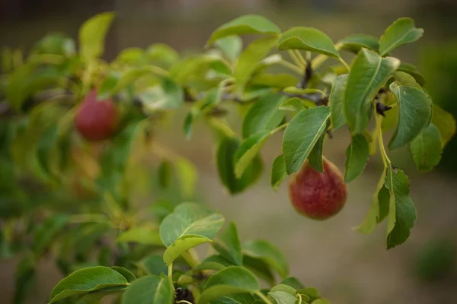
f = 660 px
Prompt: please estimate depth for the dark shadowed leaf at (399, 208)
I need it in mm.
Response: approx. 577 mm

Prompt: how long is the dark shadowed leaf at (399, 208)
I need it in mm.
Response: approx. 66 mm

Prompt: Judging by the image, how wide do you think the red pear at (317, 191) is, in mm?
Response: approx. 57 mm

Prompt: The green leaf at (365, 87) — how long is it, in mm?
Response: approx. 66 mm

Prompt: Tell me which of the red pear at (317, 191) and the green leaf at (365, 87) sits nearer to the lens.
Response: the green leaf

